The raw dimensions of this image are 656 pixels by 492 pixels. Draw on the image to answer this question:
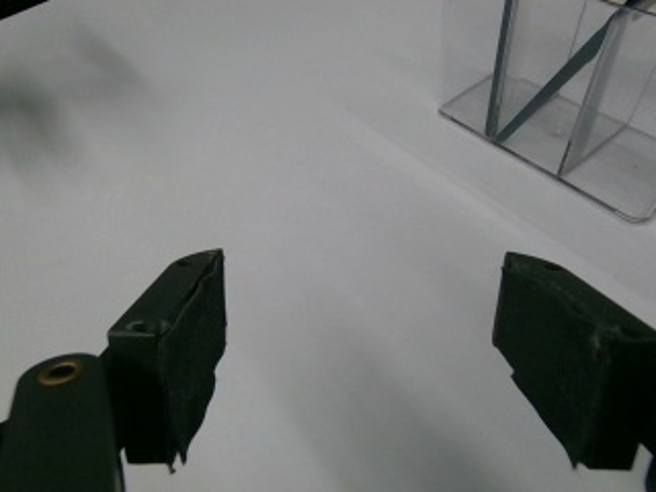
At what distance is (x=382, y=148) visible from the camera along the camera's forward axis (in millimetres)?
251

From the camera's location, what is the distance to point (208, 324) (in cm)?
8.6

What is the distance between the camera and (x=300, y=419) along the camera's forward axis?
0.170m

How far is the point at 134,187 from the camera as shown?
267 millimetres

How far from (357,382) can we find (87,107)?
0.295 m

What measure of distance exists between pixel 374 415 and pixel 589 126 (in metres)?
0.152

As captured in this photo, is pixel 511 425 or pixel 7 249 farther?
pixel 7 249

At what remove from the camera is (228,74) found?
0.325 metres

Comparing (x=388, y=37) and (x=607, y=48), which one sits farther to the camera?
(x=388, y=37)

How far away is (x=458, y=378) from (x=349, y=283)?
0.200 feet

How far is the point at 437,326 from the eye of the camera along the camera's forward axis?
0.183m

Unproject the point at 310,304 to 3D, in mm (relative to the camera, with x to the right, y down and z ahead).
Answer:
(-8, 26, 199)

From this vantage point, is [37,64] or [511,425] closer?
[511,425]

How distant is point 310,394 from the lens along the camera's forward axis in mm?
175

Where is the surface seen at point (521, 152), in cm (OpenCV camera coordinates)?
(9.9, -4.8, 23.0)

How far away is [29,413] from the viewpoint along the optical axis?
57 mm

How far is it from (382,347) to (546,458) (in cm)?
6.7
